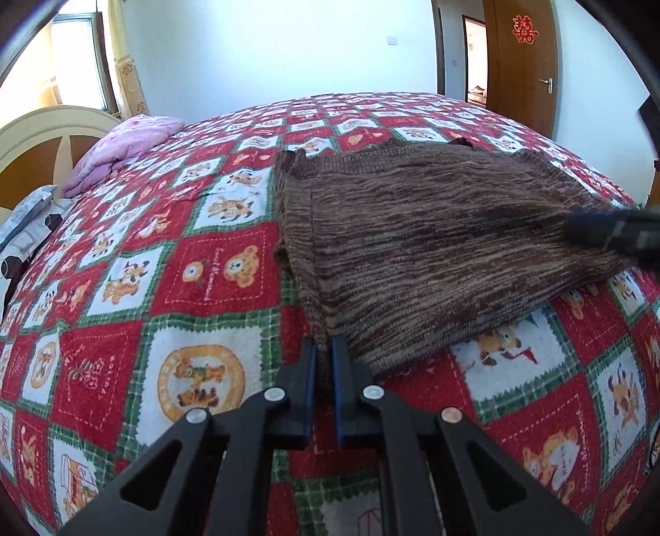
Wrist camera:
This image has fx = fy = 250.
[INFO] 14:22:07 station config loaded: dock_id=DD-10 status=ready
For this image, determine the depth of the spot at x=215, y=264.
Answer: 0.177 m
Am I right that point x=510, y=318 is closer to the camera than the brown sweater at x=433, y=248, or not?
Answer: yep
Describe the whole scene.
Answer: A bedroom is seen from behind a black two-fingered gripper, with a brown knitted garment lying on a bed. The bed has a red, white and green patchwork-style cover with cartoon bears. Behind it are pale walls, a window on the left and an open brown door on the right.
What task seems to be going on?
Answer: A gripper seems to be handling or folding a brown knitted garment on a bed.
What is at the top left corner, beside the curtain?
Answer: It is a window with a dark frame and bright light coming through.
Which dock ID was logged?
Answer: DD-10
